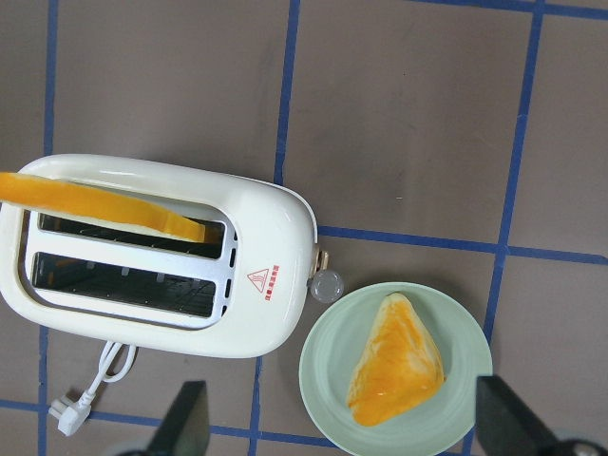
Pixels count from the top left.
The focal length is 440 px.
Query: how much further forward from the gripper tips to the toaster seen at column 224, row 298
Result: About 5.8 in
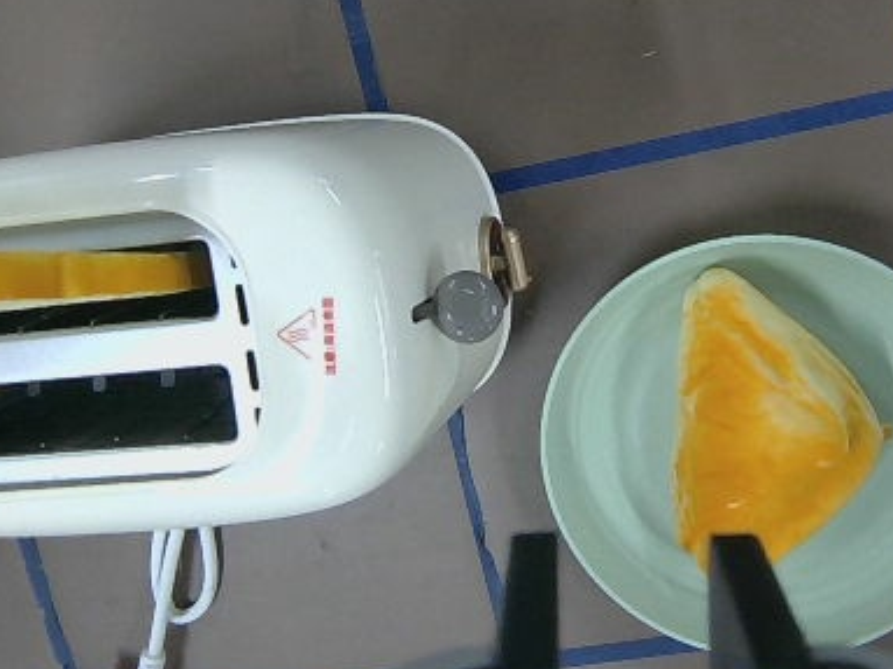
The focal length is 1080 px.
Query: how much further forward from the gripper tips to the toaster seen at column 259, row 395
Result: About 7.6 in
